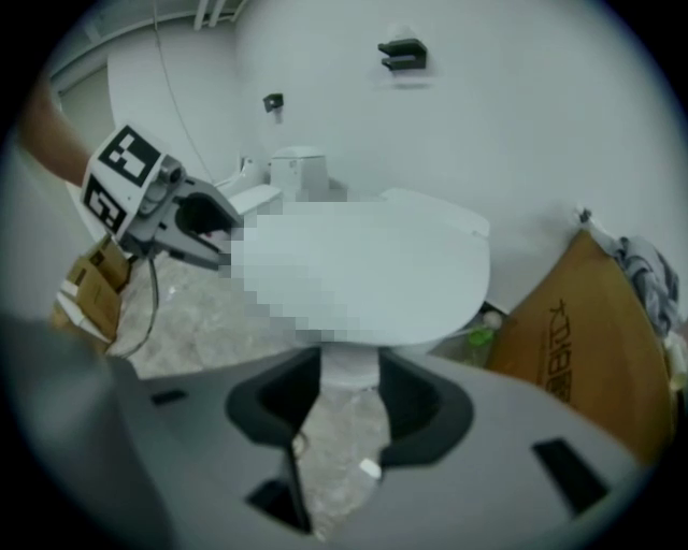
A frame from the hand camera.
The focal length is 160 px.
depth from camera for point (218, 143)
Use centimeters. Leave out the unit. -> 126.5
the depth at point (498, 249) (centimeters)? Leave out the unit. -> 54.5
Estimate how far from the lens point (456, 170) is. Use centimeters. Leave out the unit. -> 51.6
